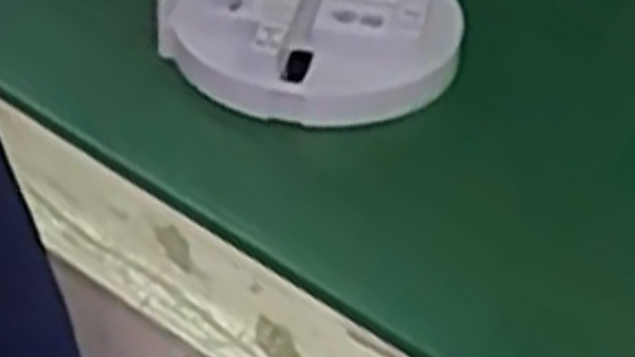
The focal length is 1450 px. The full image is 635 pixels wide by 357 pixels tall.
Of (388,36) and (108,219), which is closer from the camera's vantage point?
(108,219)

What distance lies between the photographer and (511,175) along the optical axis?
2.963 ft

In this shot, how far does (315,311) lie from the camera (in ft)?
1.31

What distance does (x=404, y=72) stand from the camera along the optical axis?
474 millimetres

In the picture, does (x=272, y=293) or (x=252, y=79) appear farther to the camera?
(x=252, y=79)

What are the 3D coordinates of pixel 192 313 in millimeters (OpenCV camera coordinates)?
(-35, 38, 404)

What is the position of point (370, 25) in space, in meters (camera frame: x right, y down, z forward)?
(0.018, -0.051, 0.490)

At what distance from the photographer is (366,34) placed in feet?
1.60

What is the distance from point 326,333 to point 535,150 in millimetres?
558

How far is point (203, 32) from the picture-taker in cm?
50.0

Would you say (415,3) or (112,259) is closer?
(112,259)

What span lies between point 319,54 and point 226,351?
135 mm

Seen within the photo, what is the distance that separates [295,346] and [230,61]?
0.13 m

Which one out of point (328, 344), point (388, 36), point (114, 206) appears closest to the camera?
point (328, 344)

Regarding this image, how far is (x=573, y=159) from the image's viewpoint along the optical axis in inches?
36.72

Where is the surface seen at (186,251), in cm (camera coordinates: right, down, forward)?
(-3.8, 2.1, 41.8)

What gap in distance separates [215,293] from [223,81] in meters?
0.10

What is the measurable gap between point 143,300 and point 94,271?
18mm

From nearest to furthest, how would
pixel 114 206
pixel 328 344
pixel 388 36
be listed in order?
pixel 328 344
pixel 114 206
pixel 388 36

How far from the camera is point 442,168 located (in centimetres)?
84.1

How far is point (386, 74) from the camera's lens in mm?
472

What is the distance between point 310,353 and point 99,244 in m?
0.08

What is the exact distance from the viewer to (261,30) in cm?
49.1
